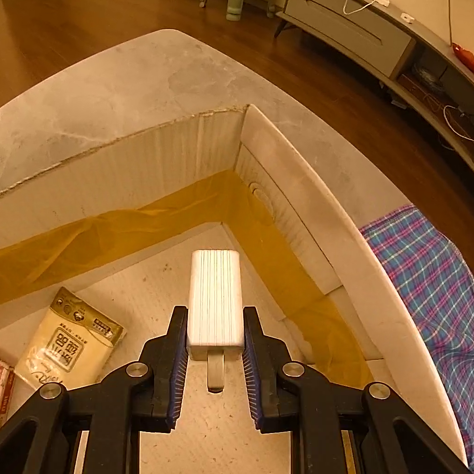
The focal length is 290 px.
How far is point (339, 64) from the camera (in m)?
1.198
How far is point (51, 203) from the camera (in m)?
0.113
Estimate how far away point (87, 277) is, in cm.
19.1
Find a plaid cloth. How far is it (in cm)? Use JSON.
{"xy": [456, 312], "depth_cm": 22.0}
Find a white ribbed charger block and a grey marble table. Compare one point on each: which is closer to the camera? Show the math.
White ribbed charger block: pixel (215, 298), depth ≈ 11.0 cm
Grey marble table: pixel (120, 83), depth ≈ 30.4 cm
Depths: 11.0 < 30.4
Answer: white ribbed charger block
